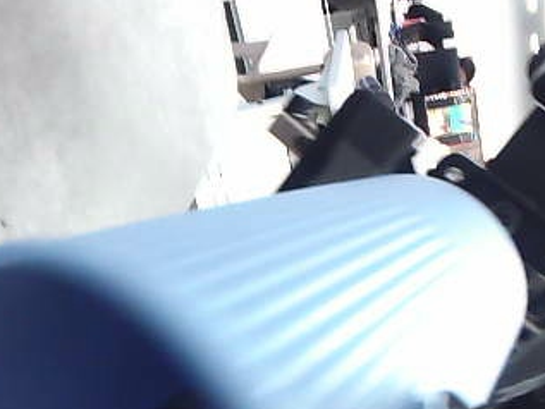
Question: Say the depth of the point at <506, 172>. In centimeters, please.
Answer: Approximately 26.0 centimeters

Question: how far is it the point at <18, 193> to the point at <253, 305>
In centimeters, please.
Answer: Approximately 31.8 centimeters

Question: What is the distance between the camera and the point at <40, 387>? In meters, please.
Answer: Approximately 0.123 meters

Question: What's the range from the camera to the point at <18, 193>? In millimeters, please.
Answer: Approximately 399 millimeters

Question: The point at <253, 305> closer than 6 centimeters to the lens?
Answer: No

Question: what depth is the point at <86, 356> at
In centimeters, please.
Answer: Approximately 12.1 centimeters

